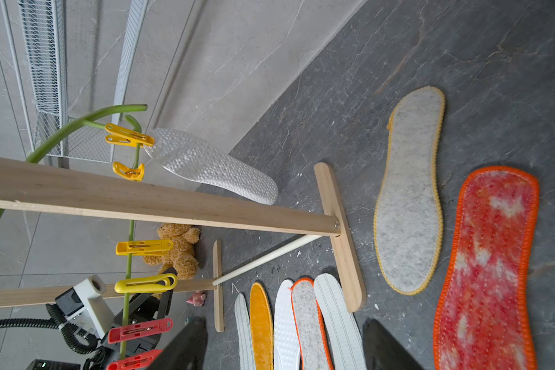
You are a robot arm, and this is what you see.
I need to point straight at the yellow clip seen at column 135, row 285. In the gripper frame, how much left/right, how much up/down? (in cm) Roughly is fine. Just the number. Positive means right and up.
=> (-17, -10)
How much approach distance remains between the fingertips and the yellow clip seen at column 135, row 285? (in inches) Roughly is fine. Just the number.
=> 5
